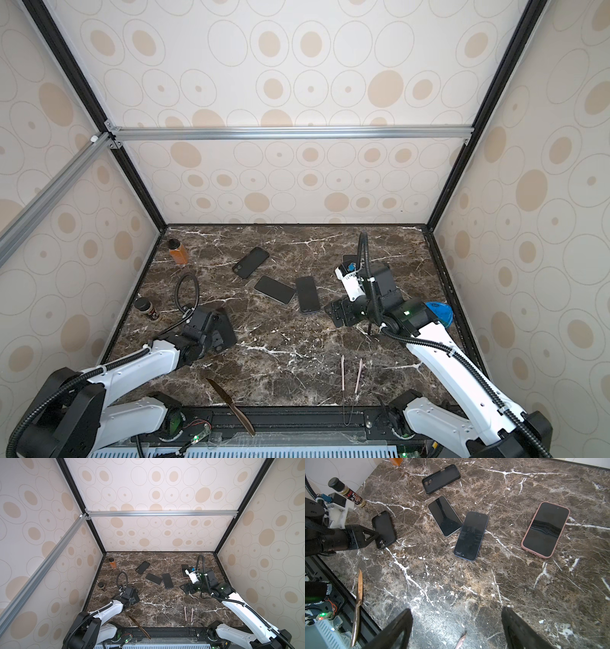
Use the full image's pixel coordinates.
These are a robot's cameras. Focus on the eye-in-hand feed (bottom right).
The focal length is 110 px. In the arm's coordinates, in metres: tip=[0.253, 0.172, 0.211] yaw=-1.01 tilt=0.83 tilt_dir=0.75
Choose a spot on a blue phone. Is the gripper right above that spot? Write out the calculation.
Blue phone: at (470, 536)
Going straight down, the gripper lands at: (471, 600)
Error right in the image ~ 0.006 m
Error up in the image ~ 0.167 m
Image right, in the arm's axes = (cos(yaw), sin(yaw)) = (cos(-1.01), sin(-1.01)) = (0.532, -0.847)
Image up, in the arm's axes = (-sin(yaw), cos(yaw)) = (0.847, 0.532)
Move = error right * image right + error up * image up = 0.006 * (0.532, -0.847) + 0.167 * (0.847, 0.532) = (0.145, 0.084) m
Target = tip + move = (0.253, 0.172) + (0.145, 0.084) = (0.398, 0.256) m
Distance to move = sqrt(0.145**2 + 0.084**2) = 0.168 m
Lined up (within 0.02 m)? 0.168 >= 0.02, so no
